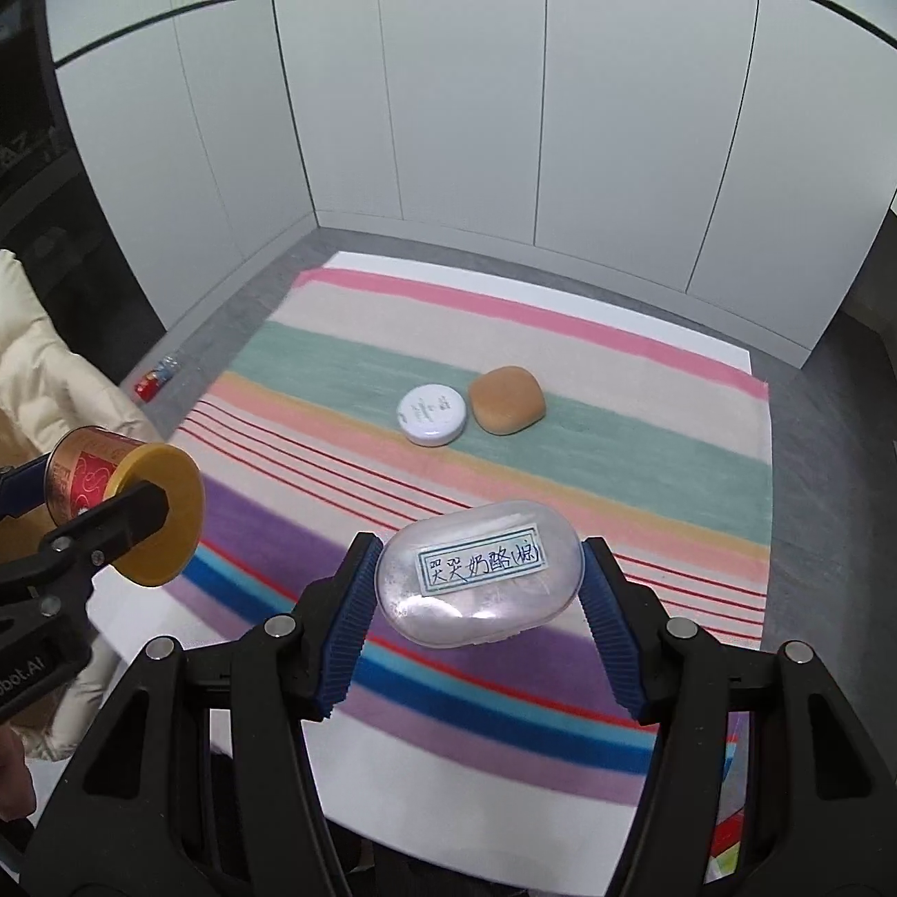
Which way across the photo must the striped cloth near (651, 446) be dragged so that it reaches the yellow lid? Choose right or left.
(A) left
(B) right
(A) left
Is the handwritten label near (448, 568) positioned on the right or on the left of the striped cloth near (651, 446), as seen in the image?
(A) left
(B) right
(A) left
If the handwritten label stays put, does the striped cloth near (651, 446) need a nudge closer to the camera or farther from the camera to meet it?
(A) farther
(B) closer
(B) closer
